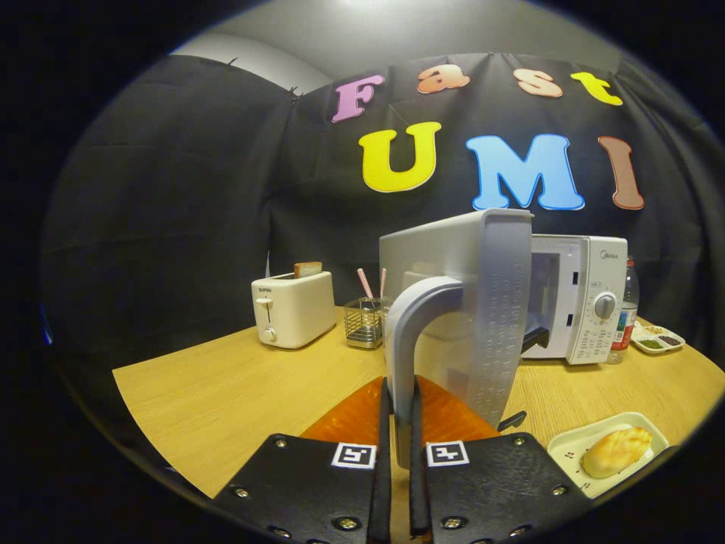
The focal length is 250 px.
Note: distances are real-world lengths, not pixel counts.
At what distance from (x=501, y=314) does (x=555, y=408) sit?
0.266 meters

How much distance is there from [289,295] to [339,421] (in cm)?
42.6

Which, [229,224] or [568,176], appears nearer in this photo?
[568,176]

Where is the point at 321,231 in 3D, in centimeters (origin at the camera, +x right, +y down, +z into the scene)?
(-15.8, -17.4, 91.5)

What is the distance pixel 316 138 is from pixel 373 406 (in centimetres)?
112.3

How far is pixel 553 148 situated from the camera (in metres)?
0.480

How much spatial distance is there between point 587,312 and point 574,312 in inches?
1.26

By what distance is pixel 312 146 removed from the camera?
0.925 meters

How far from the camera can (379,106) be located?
31.00 inches

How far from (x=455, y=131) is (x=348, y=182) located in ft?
1.398

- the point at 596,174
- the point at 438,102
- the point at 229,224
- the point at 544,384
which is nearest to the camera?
the point at 544,384

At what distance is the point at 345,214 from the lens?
0.860 m

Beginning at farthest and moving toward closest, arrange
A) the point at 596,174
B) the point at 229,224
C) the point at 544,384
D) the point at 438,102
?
the point at 229,224 → the point at 438,102 → the point at 596,174 → the point at 544,384

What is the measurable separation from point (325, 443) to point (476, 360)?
0.263ft

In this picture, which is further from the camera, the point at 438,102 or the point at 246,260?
the point at 246,260

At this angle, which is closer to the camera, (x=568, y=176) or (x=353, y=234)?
(x=568, y=176)

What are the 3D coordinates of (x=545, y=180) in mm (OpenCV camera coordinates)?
(505, -314, 516)

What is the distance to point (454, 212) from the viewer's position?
0.679 m

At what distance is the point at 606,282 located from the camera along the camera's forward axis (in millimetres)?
223

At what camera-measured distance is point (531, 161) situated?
1.734 feet

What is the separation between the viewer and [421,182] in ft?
2.356

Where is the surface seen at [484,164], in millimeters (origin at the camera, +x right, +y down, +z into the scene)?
(347, -376, 607)

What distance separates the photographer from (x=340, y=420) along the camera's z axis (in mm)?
89
